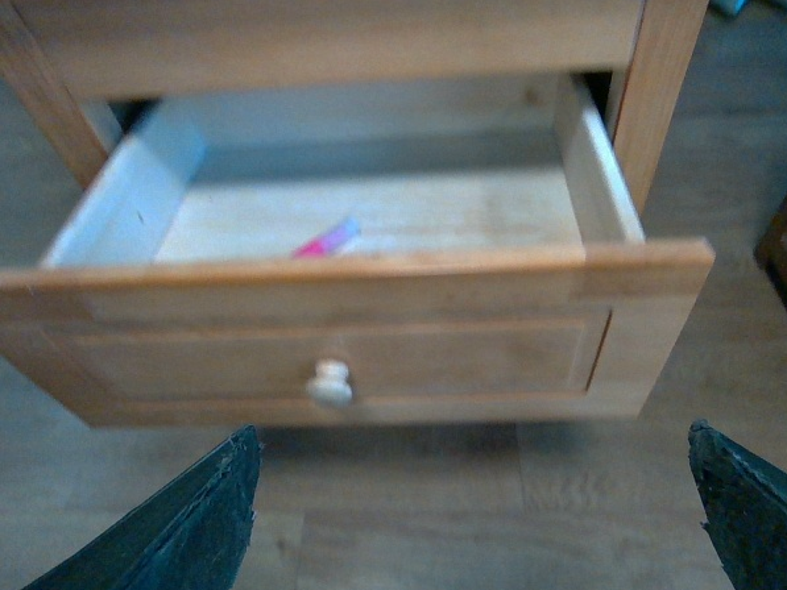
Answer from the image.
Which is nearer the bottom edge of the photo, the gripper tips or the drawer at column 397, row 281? the gripper tips
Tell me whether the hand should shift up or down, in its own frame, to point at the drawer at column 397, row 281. down
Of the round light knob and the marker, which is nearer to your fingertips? the round light knob
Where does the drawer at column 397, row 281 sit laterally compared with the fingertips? 2.1 centimeters left
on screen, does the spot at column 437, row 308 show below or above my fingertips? above
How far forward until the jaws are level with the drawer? about 15.2 centimeters
